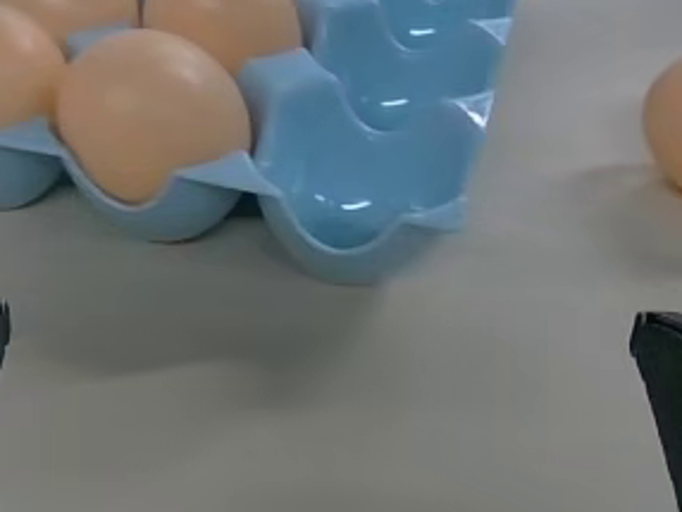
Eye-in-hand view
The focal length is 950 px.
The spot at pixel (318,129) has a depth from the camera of 0.214 metres.
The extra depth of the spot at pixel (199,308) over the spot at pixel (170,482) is 0.045 metres.
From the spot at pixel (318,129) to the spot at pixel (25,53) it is 0.069 metres.
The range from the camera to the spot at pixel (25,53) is 0.209 metres.
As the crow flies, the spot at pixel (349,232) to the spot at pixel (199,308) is 0.036 metres.
